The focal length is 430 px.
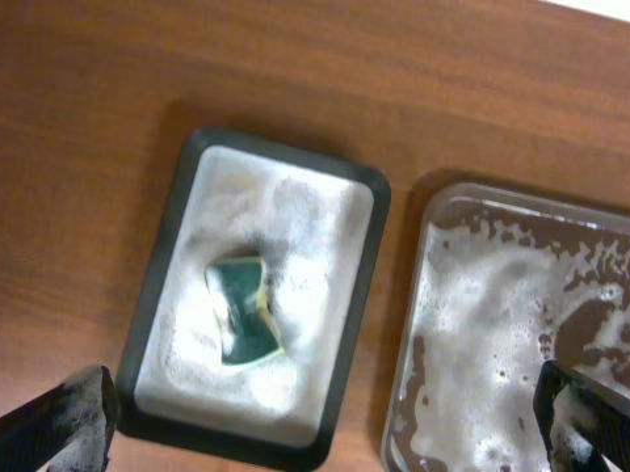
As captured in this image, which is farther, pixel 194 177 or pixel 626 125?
pixel 626 125

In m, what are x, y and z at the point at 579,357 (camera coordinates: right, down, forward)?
(0.265, 0.122, 0.414)

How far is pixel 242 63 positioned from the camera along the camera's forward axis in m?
0.425

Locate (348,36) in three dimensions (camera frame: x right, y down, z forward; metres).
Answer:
(0.034, -0.204, 0.434)

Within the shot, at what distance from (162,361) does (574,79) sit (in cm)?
50.6

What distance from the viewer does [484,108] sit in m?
0.435

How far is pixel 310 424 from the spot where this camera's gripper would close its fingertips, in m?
0.332

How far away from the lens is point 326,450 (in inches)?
15.04

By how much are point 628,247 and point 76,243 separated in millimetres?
546

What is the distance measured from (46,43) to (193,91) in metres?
0.147

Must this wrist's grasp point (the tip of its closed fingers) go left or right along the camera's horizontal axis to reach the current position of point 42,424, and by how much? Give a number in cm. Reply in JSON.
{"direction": "left", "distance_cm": 4.9}

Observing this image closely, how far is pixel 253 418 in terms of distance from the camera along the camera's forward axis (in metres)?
0.393

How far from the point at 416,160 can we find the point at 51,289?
367mm

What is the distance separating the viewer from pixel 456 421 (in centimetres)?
40.4

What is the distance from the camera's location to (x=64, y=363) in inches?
15.39

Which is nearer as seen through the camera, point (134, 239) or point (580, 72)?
point (134, 239)

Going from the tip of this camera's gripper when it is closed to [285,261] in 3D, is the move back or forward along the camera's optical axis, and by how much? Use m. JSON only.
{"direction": "forward", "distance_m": 0.311}

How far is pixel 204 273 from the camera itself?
1.314 feet

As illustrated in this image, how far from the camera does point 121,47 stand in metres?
0.419

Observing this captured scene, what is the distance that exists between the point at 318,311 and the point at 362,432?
122mm

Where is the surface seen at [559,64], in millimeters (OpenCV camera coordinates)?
(262, -183, 444)

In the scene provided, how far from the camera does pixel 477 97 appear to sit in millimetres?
436

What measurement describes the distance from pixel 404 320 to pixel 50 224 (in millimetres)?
346

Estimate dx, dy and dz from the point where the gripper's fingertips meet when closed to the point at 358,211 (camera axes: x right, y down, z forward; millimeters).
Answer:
(41, -58, 319)

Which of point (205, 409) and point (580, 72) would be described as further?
point (580, 72)
